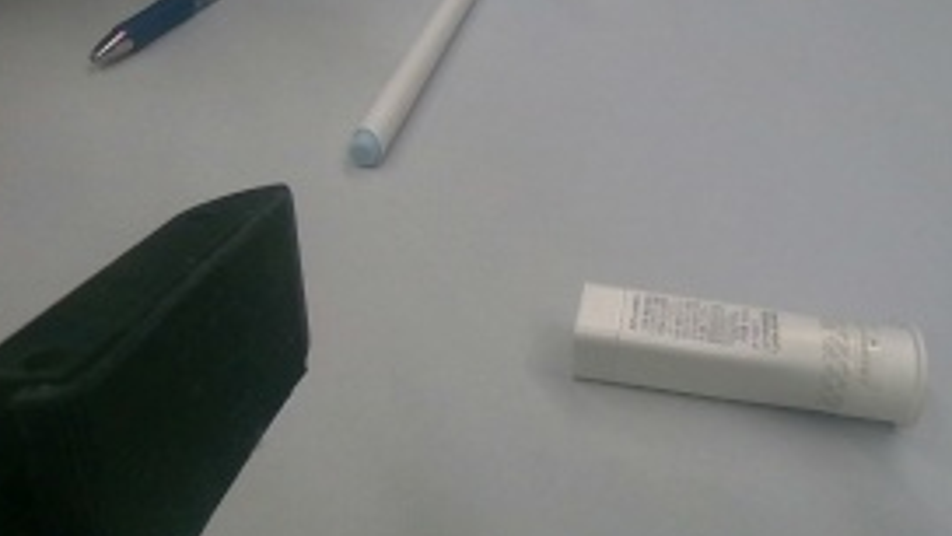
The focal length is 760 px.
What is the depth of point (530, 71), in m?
0.33
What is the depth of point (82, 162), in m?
0.26
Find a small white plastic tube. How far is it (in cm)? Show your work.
Position in the image: (740, 352)
Endpoints: (575, 330), (925, 378)
Size in the image = √((925 − 575)² + (378 − 330)²) = 353 px
Physical size ≈ 8.7 cm
Depth = focal length × physical size ÷ size in the image = 760 × 8.7 ÷ 353 = 18.7 cm
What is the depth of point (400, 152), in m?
0.28
